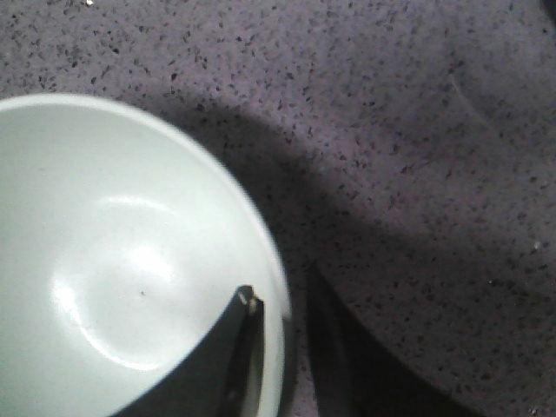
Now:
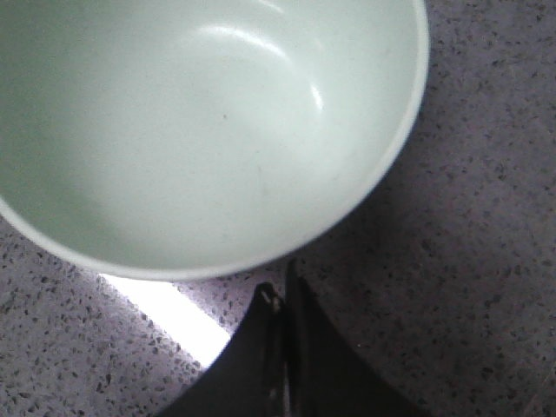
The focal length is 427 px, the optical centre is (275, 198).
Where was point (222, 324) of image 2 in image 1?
out of view
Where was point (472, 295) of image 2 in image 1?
out of view
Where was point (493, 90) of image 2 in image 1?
[407, 203]
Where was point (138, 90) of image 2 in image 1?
[47, 299]
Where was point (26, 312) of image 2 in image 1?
out of view
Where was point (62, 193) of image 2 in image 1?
out of view
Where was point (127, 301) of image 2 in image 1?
out of view
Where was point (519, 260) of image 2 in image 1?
[457, 382]
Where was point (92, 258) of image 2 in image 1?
out of view
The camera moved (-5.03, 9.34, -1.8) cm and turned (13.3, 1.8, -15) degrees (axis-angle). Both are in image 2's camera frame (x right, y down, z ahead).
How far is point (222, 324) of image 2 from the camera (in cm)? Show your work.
Match in image 1: out of view, so can't triangulate
Depth ≈ 15.5 cm
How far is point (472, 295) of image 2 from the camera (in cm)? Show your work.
Match in image 1: out of view, so can't triangulate
Depth ≈ 15.4 cm
